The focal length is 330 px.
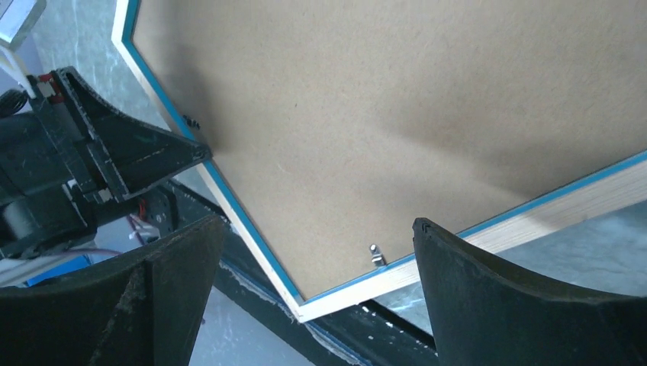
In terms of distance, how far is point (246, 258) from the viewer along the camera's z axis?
1.180 feet

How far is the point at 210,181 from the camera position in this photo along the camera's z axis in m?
0.323

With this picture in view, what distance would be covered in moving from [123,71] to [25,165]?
0.640 ft

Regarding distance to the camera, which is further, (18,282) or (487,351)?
(18,282)

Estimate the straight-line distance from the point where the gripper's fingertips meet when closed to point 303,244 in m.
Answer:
0.144

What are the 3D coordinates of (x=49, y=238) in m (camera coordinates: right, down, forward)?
(-0.300, 0.061, 0.351)

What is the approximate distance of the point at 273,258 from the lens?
12.53 inches

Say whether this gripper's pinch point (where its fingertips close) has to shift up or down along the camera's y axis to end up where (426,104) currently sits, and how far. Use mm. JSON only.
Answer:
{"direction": "up", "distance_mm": 61}

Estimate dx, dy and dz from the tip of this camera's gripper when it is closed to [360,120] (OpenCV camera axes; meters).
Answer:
(0.025, -0.058, 0.061)

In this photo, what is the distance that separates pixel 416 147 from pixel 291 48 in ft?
0.350

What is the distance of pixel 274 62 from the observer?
0.234 metres

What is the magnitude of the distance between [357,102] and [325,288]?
0.168 meters

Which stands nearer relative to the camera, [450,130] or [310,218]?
[450,130]

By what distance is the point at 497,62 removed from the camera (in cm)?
15.6

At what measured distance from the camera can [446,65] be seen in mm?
169

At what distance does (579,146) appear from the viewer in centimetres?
14.8

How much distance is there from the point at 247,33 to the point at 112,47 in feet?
0.779

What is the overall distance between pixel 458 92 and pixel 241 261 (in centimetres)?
28.9

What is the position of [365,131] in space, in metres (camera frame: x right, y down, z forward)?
(0.023, -0.032, 0.211)

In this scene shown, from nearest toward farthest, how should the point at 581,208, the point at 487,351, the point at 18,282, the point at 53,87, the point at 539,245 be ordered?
the point at 487,351 < the point at 581,208 < the point at 539,245 < the point at 53,87 < the point at 18,282

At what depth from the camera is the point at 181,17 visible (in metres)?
0.275

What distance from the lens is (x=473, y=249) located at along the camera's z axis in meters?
0.102

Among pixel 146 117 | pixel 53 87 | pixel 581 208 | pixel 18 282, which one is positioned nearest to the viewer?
pixel 581 208

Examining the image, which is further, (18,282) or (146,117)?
(18,282)

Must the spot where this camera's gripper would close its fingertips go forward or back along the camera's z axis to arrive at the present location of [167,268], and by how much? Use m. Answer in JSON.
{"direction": "back", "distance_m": 0.051}

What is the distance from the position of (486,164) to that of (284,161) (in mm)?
148

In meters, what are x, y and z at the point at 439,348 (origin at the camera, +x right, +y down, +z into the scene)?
(0.038, 0.058, 0.114)
